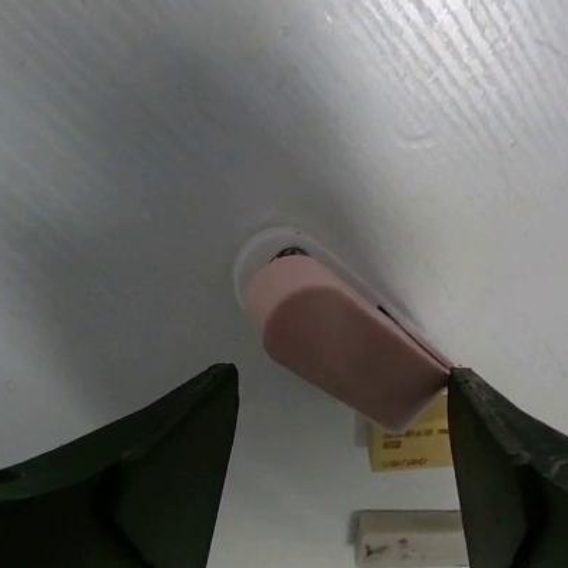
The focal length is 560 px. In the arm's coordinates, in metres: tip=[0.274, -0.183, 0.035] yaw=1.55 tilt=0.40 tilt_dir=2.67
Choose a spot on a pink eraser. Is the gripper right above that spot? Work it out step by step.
Pink eraser: at (324, 331)
Spot straight below the gripper: (339, 377)
Error right in the image ≈ -0.005 m
Error up in the image ≈ 0.020 m
Image right, in the arm's axes = (cos(yaw), sin(yaw)) = (cos(1.55), sin(1.55)) = (0.021, 1.000)
Image up, in the arm's axes = (-sin(yaw), cos(yaw)) = (-1.000, 0.021)
Move = error right * image right + error up * image up = -0.005 * (0.021, 1.000) + 0.020 * (-1.000, 0.021) = (-0.020, -0.005) m
New position = tip + move = (0.274, -0.183) + (-0.020, -0.005) = (0.254, -0.188) m
Length of the move = sqrt((-0.020)^2 + (-0.005)^2) = 0.021 m
Lined up (within 0.02 m)? 0.021 >= 0.02, so no
